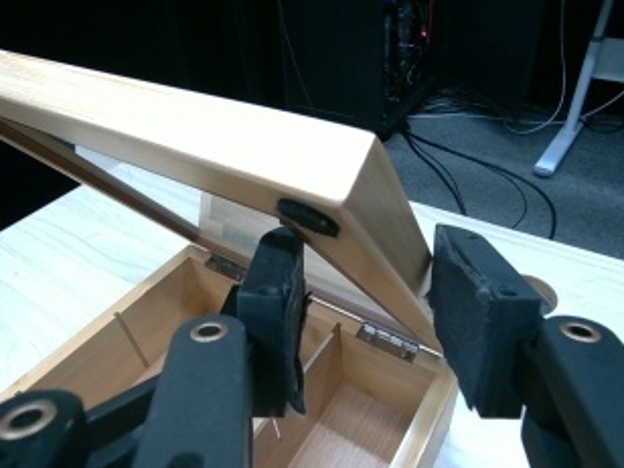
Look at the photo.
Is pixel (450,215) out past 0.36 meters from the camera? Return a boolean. True
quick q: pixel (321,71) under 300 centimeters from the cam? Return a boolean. True
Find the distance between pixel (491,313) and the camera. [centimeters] 7.0 centimeters, roughly.
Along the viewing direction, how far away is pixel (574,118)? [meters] Around 1.780 meters.
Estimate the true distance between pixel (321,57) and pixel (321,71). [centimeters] 5.9 centimeters or so.
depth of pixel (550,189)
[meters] About 1.611 meters from the camera.
